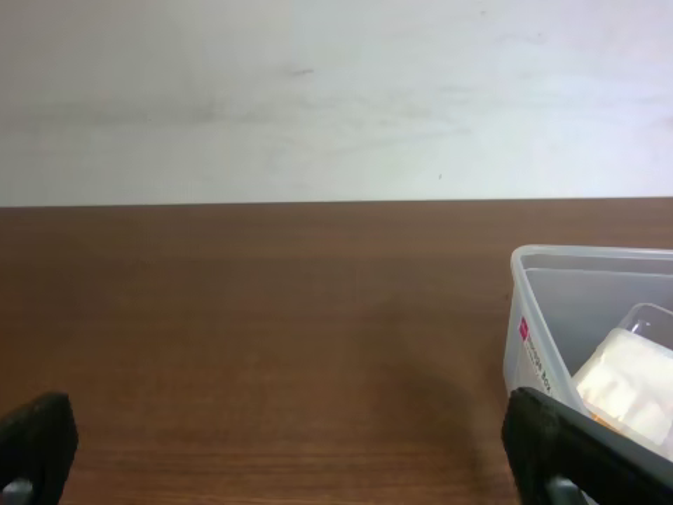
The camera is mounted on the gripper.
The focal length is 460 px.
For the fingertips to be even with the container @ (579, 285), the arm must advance one hundred eighty-seven millimetres.
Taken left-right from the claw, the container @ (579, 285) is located one hundred eighty-eight millimetres right.
